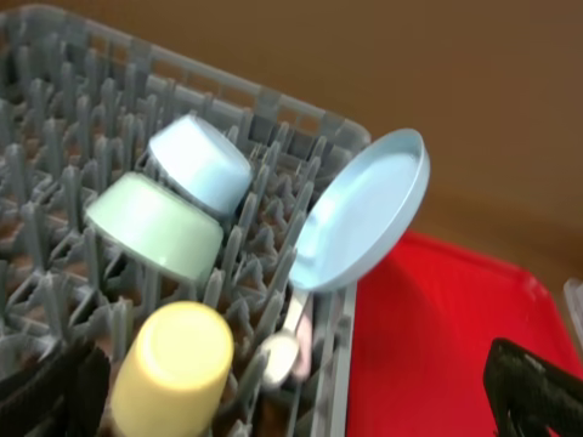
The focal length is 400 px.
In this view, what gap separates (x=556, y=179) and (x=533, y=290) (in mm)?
241

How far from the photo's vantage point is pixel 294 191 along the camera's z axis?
21.22 inches

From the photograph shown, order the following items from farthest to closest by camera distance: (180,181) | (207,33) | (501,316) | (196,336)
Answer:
(207,33), (501,316), (180,181), (196,336)

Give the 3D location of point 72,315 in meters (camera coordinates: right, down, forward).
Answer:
(-0.183, 0.081, 0.330)

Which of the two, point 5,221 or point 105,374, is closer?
point 105,374

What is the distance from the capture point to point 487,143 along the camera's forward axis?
65.6cm

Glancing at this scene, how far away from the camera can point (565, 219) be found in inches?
28.46

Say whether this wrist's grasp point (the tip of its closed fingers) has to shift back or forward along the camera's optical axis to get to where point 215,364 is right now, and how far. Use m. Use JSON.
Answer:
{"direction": "forward", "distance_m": 0.134}

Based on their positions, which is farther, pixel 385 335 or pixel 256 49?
pixel 256 49

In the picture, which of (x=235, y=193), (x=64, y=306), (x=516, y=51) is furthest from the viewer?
(x=516, y=51)

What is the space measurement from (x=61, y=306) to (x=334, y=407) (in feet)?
0.685

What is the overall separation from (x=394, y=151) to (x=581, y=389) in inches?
13.98

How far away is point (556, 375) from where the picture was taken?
7.1 centimetres

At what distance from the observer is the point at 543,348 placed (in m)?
0.486

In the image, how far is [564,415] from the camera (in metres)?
0.067

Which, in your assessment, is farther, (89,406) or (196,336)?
(196,336)

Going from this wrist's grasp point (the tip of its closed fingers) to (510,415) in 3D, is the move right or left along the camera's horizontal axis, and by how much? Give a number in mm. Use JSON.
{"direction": "right", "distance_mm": 47}

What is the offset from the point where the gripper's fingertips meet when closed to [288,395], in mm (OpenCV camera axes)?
(-3, 119, 244)

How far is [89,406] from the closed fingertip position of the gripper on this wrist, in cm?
4.7

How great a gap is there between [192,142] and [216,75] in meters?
0.201

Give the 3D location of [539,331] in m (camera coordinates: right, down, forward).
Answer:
(0.324, 0.148, 0.504)

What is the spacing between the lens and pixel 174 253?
0.971 feet

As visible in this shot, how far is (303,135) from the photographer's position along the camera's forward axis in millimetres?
572

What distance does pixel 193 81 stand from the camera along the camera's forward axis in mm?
569

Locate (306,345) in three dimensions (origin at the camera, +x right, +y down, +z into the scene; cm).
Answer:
(1.3, 11.0, 34.2)

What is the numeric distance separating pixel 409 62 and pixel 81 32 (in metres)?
0.472

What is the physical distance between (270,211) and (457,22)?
377 mm
